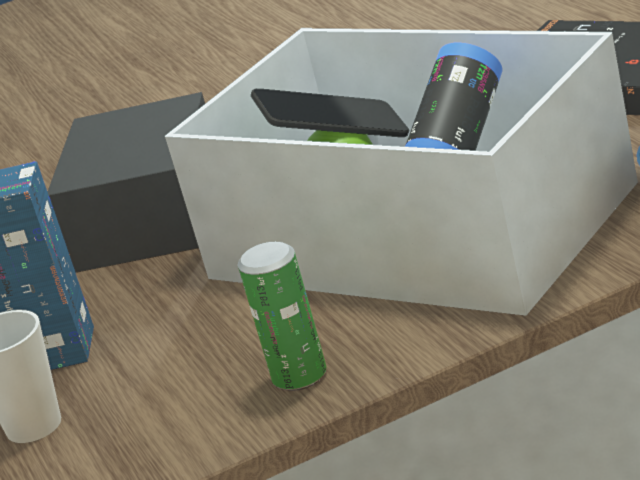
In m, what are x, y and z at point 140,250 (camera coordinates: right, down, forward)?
(-0.197, 0.012, 1.950)

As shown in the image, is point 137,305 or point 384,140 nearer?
point 137,305

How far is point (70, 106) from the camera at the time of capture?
2418 millimetres

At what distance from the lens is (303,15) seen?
251.5cm

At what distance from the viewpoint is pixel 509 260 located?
1.639 m

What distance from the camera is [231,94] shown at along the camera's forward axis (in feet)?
6.158

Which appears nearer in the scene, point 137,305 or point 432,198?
point 432,198

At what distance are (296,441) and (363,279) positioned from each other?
235mm

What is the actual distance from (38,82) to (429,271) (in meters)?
1.005

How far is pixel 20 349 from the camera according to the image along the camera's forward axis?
5.328 ft

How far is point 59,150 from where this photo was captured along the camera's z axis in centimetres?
228.9

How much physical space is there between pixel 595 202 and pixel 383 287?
22.8 centimetres

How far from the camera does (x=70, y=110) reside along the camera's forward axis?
2.405 meters

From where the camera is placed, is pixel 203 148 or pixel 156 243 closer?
pixel 203 148

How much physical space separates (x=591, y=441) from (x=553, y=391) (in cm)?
16.9

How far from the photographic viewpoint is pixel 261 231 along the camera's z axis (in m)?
1.798

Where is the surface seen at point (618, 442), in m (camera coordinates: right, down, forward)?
(0.474, 0.322, 2.819)
